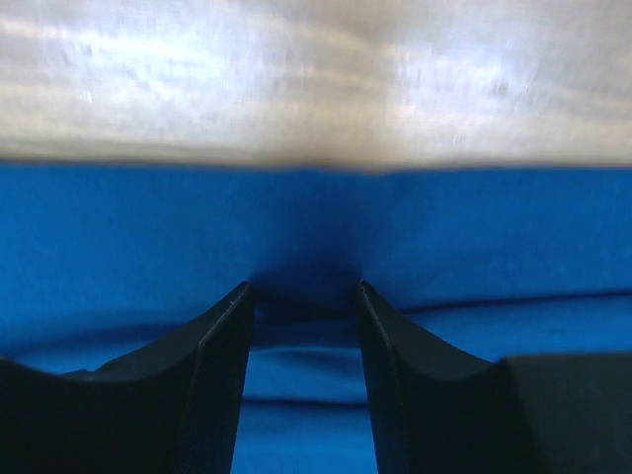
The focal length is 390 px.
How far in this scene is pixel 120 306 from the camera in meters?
0.161

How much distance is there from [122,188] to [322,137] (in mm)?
74

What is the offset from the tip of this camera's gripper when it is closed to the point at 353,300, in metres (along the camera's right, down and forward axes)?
(0.020, 0.005, 0.005)

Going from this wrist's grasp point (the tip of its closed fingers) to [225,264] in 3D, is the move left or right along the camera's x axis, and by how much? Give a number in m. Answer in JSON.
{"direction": "left", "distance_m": 0.030}

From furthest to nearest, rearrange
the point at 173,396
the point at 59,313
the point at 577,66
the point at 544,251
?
the point at 59,313 > the point at 544,251 > the point at 577,66 > the point at 173,396

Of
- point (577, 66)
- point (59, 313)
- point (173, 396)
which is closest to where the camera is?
point (173, 396)

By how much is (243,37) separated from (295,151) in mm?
39

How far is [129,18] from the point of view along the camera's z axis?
0.397 ft

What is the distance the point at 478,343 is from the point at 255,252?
0.318 ft

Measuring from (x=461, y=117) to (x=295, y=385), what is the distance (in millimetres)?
130

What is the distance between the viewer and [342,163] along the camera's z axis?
0.136 m

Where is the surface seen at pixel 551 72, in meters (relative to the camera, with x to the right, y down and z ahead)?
(0.073, -0.052, 0.120)

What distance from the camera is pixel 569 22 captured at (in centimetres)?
11.4

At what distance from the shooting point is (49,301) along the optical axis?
6.32 inches

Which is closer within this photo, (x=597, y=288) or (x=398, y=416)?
(x=398, y=416)

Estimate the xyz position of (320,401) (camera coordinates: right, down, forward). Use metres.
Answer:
(0.001, 0.076, 0.181)

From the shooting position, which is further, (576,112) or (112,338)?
(112,338)

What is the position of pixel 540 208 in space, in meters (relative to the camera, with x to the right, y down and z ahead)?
(0.077, -0.010, 0.133)

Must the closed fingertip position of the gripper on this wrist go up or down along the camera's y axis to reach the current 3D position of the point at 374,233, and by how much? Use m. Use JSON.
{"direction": "up", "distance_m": 0.022}

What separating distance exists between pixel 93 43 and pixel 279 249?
0.092m

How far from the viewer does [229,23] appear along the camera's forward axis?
12.0 centimetres

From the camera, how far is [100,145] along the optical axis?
0.139 m

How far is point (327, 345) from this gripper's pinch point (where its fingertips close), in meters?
0.027

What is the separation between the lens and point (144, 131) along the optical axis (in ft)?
0.445

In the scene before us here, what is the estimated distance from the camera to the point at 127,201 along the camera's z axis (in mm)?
142

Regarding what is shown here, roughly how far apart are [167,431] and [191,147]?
9.8 cm
